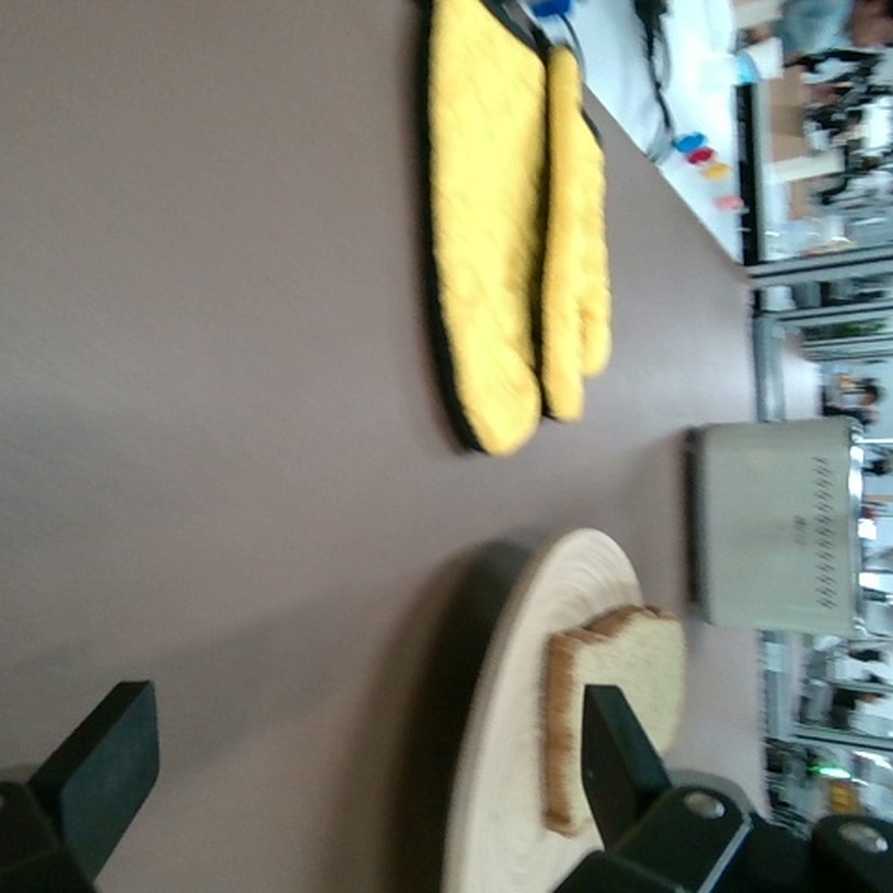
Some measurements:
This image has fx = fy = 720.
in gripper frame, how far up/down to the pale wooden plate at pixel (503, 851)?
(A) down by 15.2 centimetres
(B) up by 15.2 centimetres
(A)
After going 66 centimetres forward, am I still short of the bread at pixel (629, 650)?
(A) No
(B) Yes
(A)
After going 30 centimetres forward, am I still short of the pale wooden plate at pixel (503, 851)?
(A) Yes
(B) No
(B)
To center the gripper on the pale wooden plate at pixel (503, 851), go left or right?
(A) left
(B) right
(B)
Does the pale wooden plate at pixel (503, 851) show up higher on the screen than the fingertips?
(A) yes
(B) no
(B)
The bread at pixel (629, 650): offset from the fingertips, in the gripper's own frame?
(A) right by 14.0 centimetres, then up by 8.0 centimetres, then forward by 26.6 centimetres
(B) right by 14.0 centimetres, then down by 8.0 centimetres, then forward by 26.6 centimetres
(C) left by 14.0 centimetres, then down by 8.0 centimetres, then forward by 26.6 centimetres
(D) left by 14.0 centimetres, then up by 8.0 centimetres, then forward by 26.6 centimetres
(B)
